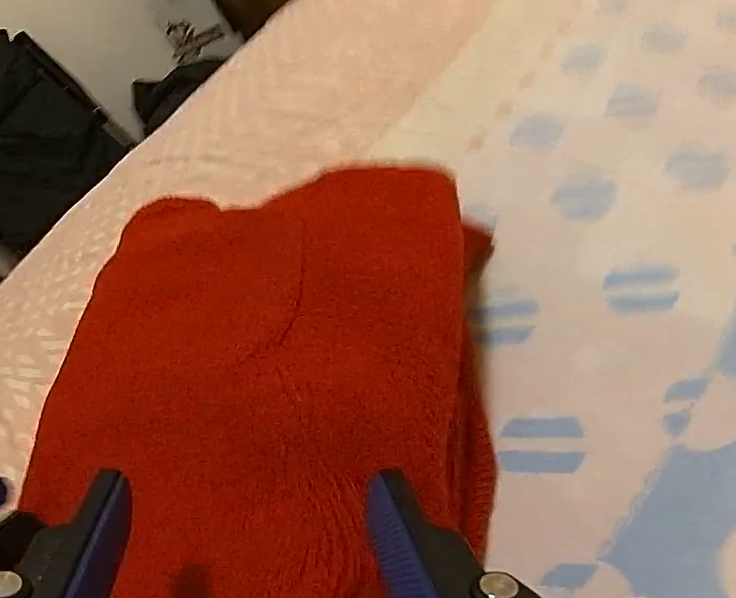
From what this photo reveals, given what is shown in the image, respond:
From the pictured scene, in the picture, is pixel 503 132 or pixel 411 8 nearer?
pixel 503 132

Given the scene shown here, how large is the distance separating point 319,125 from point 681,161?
237 millimetres

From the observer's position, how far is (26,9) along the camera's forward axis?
1.35 m

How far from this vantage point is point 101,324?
0.22 m

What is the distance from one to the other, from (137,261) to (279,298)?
0.10 metres

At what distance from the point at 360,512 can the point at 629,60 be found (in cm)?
27.4

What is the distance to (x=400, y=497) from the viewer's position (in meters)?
0.10

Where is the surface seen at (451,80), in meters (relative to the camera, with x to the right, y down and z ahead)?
(0.058, -0.137, 0.315)

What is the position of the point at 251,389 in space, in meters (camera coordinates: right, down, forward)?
(-0.036, 0.028, 0.159)

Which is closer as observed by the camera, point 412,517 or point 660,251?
point 412,517

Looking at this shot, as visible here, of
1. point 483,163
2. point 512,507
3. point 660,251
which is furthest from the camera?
point 483,163

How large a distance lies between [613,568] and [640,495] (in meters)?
0.02

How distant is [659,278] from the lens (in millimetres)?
176

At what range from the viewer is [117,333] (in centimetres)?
21.1

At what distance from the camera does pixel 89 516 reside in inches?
3.38

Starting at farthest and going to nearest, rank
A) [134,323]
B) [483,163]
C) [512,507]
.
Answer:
[483,163] > [134,323] > [512,507]

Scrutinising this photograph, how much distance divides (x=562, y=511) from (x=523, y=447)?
0.085ft

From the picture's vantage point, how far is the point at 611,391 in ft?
0.52

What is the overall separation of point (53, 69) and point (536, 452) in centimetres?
179.4

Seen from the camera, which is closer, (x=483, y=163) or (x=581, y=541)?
(x=581, y=541)

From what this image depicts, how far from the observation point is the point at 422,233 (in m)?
0.18

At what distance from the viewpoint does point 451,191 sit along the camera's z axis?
0.20 metres

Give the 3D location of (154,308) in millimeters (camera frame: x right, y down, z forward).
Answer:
(-89, 3, 210)
